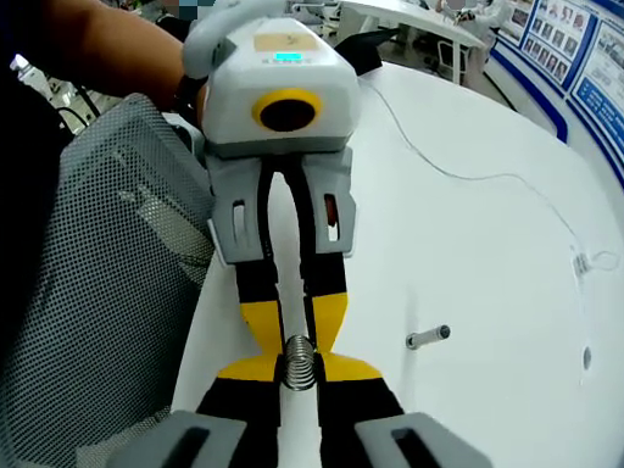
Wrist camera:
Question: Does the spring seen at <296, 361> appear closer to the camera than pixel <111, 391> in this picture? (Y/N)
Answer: Y

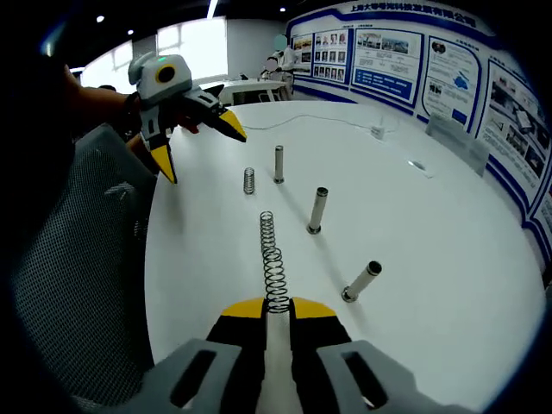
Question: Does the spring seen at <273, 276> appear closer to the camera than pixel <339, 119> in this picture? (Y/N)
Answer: Y

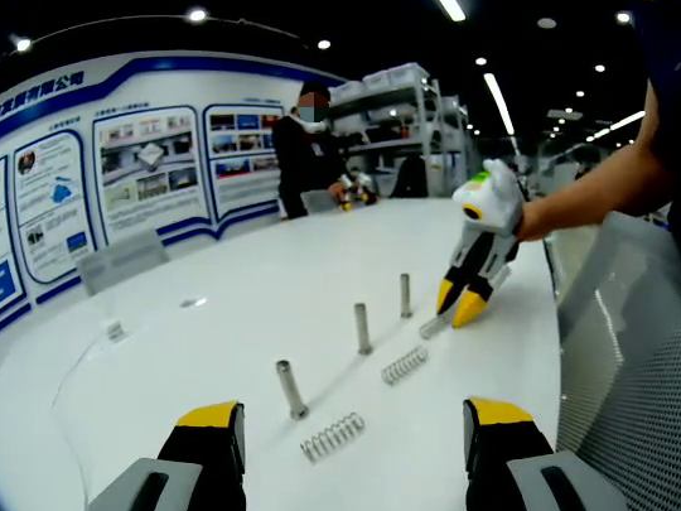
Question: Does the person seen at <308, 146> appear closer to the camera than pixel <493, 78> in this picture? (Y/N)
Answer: Y

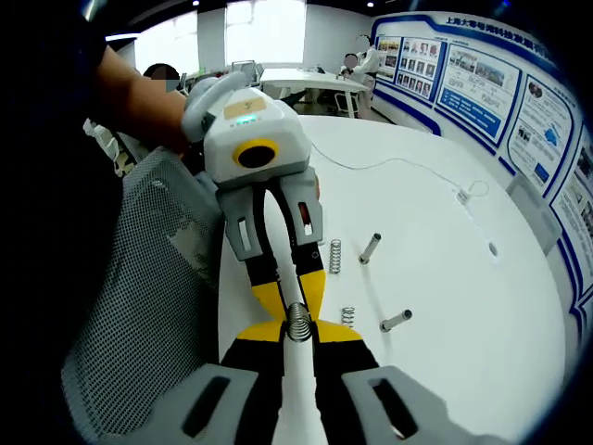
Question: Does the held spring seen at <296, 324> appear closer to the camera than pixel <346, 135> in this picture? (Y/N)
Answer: Y

